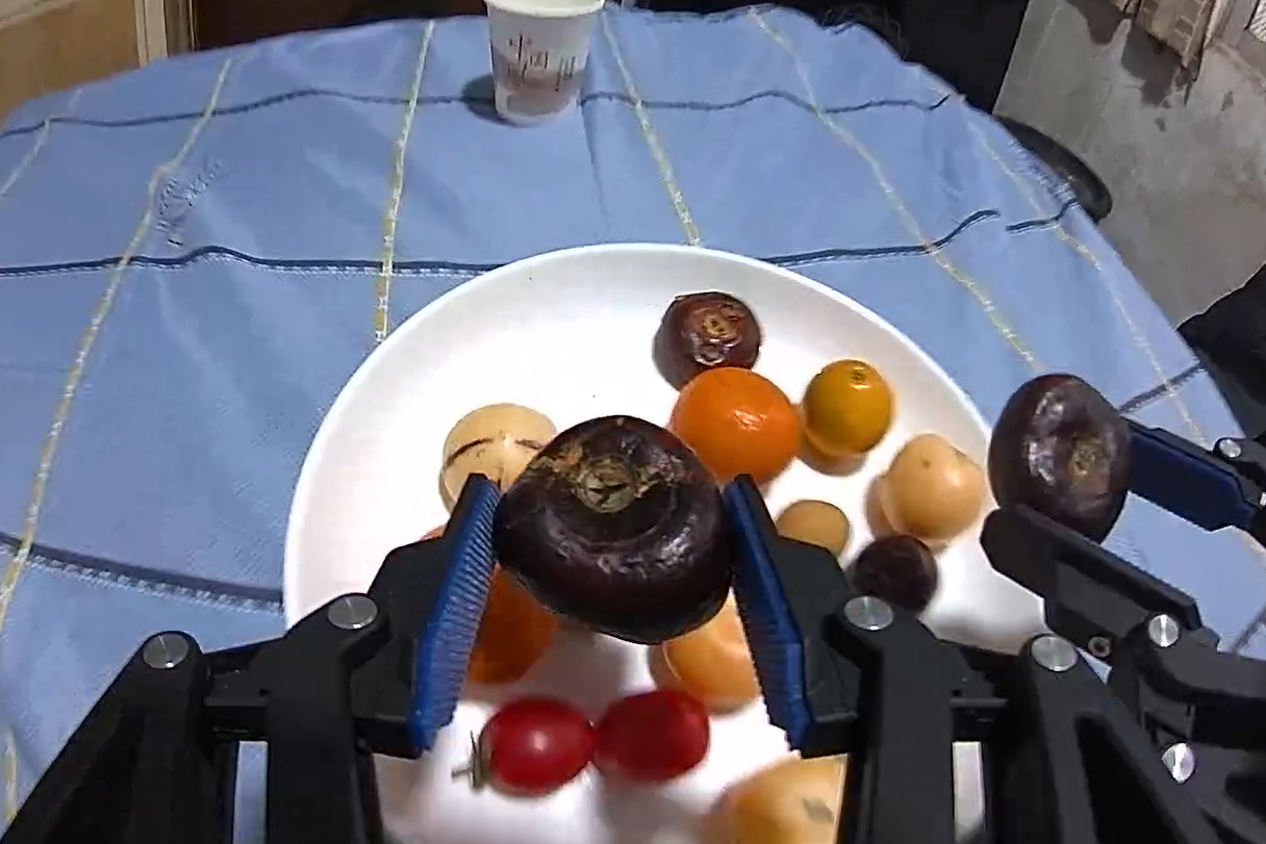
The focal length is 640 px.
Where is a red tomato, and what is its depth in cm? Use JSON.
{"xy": [655, 735], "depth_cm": 14.7}
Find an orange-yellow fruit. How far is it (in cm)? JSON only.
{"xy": [741, 426], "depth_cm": 20.5}
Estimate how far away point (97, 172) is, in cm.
31.5
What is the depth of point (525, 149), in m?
0.375
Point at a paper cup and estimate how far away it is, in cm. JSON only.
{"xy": [545, 17], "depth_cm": 33.1}
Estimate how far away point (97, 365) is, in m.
0.228
